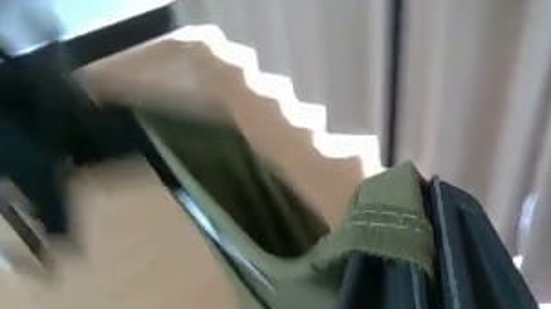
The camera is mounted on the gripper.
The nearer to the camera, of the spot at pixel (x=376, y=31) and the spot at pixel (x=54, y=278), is the spot at pixel (x=376, y=31).
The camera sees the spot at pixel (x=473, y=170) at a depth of 1.12 m.
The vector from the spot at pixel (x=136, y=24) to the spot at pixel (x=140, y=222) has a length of 0.87 m.
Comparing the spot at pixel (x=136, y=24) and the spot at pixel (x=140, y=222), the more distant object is the spot at pixel (x=136, y=24).
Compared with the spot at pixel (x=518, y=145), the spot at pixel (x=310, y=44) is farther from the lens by 0.54 m.
